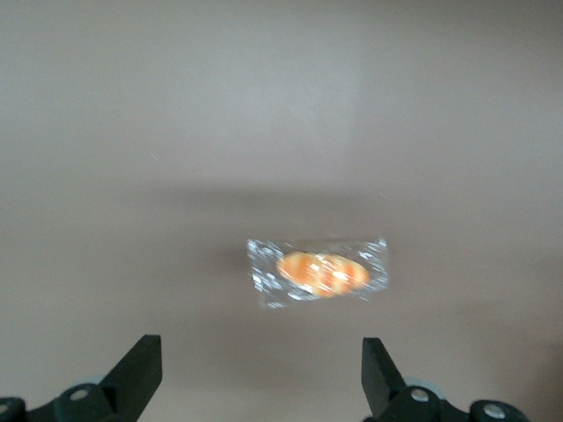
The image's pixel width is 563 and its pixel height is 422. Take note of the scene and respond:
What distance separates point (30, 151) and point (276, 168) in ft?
1.124

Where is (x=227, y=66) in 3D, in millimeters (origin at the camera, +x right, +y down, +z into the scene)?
(-75, -199, 453)

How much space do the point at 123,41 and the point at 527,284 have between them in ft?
2.260

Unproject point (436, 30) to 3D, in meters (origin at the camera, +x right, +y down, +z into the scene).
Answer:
(0.203, -0.246, 0.450)

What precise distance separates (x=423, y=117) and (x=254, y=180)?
0.253 meters

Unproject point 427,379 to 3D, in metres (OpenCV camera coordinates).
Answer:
(0.241, 0.274, 0.567)

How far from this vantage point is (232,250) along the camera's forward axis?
0.508 metres

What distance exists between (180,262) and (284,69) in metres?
0.312

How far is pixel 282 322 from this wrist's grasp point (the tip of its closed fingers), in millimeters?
390

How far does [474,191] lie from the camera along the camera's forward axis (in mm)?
499

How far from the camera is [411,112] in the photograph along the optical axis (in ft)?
1.551

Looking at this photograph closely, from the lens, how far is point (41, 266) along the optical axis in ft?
1.660

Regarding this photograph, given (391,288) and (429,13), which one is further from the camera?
(391,288)

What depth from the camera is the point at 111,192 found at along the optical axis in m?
0.485

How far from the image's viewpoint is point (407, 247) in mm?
515

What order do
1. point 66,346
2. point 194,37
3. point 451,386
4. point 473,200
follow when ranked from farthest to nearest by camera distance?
point 451,386 > point 66,346 > point 473,200 > point 194,37

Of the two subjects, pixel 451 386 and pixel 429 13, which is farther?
pixel 451 386

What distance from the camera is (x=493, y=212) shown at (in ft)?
1.663

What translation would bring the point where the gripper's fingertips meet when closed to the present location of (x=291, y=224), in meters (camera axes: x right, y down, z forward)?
(0.023, -0.039, 0.339)

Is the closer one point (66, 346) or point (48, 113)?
point (48, 113)

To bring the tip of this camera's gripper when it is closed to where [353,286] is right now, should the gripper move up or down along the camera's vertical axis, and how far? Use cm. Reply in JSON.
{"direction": "down", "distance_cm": 4.9}

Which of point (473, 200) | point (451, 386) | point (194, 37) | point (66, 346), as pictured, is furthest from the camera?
point (451, 386)

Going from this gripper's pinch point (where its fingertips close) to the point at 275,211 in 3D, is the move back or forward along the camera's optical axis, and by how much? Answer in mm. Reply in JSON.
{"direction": "forward", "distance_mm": 334}

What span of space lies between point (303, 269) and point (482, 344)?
335 millimetres

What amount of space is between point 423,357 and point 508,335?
0.142 metres

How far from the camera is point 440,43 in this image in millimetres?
453

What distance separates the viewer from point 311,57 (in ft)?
1.488
